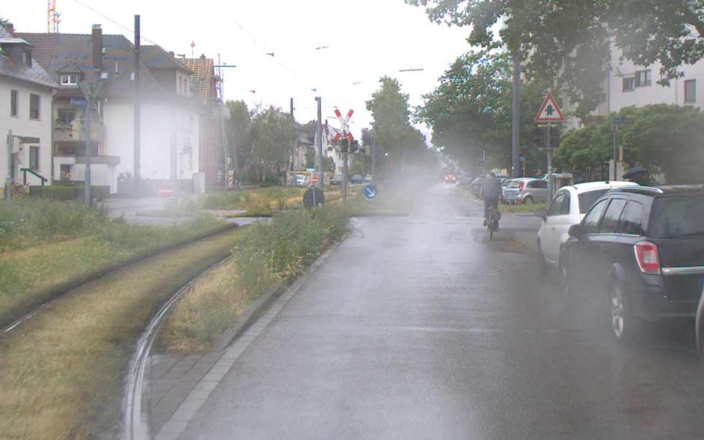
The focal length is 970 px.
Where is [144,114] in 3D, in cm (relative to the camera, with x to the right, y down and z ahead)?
(-1507, -738, 7149)

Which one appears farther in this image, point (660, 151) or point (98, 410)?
point (660, 151)

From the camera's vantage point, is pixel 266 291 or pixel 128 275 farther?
pixel 128 275

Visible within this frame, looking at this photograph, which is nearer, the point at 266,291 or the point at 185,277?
the point at 266,291

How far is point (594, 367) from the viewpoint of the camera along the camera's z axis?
26.2 feet

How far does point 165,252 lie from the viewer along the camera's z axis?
1880cm

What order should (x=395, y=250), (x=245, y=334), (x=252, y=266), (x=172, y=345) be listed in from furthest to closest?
(x=395, y=250) > (x=252, y=266) > (x=245, y=334) > (x=172, y=345)

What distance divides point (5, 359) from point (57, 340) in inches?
35.2

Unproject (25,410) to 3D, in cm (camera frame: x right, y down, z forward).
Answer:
(-208, 116, 642)

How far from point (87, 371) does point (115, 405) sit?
1133 millimetres

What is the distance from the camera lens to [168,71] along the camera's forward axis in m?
75.3

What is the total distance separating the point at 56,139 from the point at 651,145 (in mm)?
42809

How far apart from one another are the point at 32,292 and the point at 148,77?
62.5 meters

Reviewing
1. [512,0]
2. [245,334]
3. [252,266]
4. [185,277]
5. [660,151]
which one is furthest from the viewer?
[660,151]

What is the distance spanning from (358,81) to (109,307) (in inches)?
1144

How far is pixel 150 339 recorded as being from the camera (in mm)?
9560

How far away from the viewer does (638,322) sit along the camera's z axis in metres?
9.21

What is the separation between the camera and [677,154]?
151 ft

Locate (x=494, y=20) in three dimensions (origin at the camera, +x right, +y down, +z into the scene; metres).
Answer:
(4.23, -5.66, 28.57)

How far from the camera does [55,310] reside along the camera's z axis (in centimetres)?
1097

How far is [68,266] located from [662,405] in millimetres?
9780

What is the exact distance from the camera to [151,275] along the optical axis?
1445 centimetres

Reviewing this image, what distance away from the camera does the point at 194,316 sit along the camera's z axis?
33.9ft
